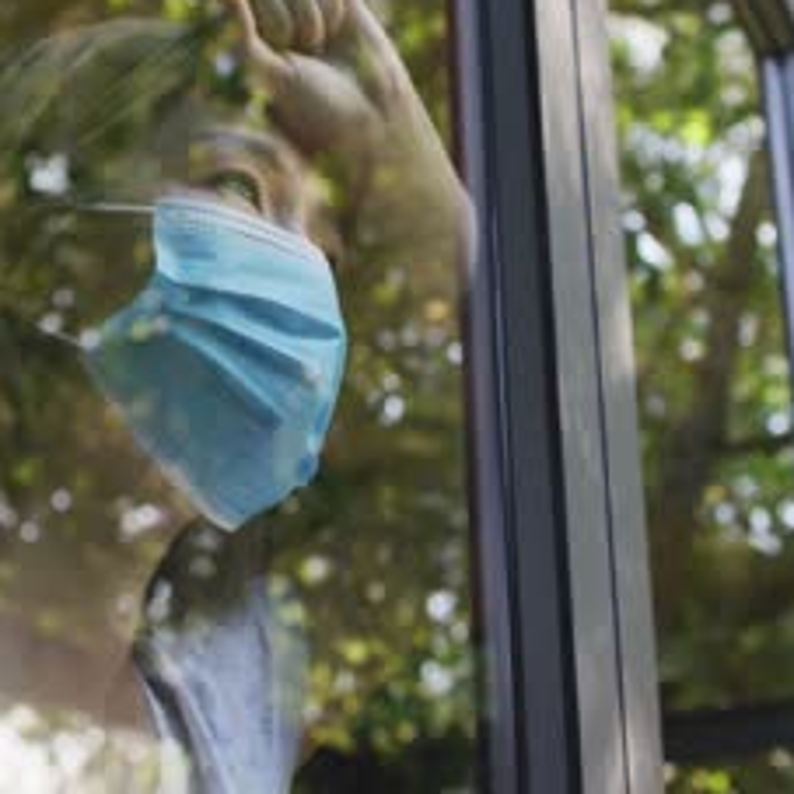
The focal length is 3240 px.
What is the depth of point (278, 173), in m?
1.421
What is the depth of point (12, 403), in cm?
133.7
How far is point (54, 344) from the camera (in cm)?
134.3
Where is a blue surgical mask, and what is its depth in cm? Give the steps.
Position in the image: (225, 358)
Endpoints: (215, 204), (236, 526)
Size in pixels = sqrt((236 - 215)^2 + (526 - 204)^2) = 323 px
True size: about 13.5 cm
Distance from the camera = focal length * true size / size in pixels = 3240 * 13.5 / 323 = 135.4 cm
